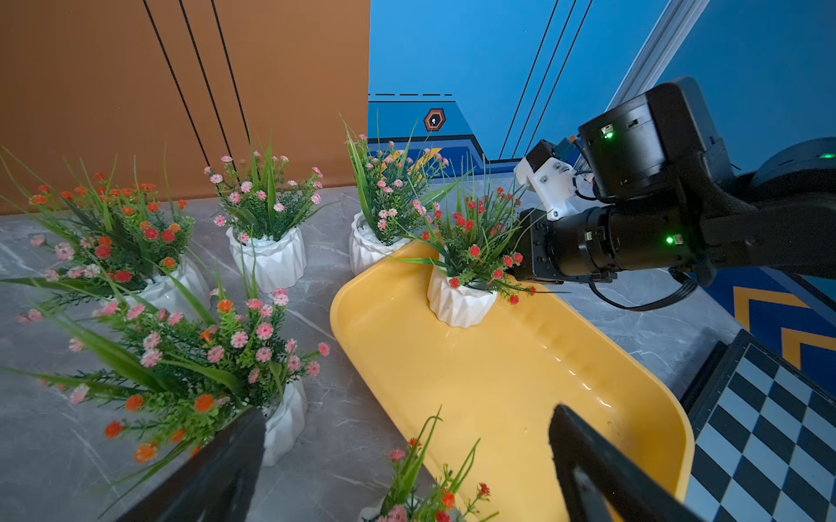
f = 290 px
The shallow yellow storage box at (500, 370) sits 32 cm from the gripper's fingertips.
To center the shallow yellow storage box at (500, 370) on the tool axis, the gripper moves 12 cm right and 21 cm down.
